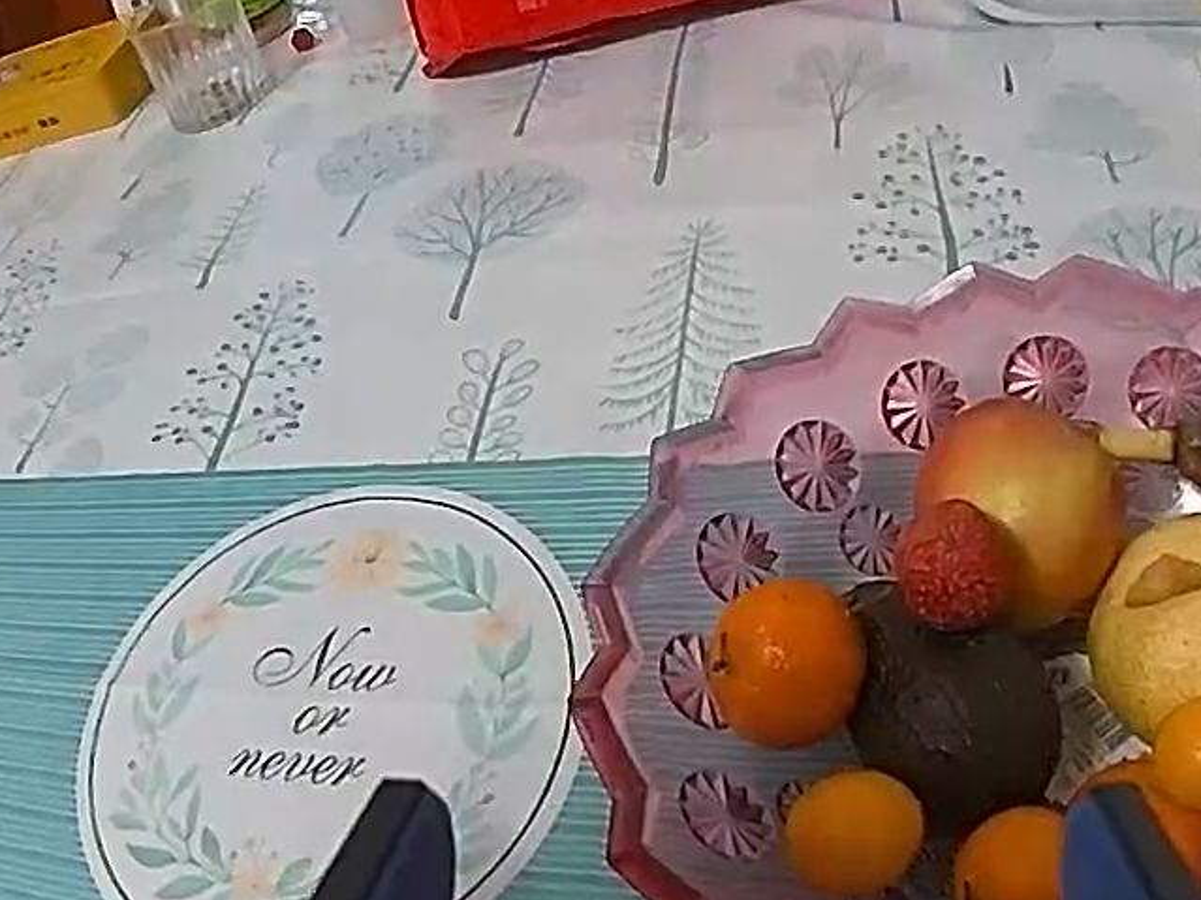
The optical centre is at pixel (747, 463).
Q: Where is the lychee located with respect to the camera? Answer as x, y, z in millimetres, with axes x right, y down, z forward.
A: (50, 17, 283)
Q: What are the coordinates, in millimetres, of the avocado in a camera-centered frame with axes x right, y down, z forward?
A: (50, 54, 287)
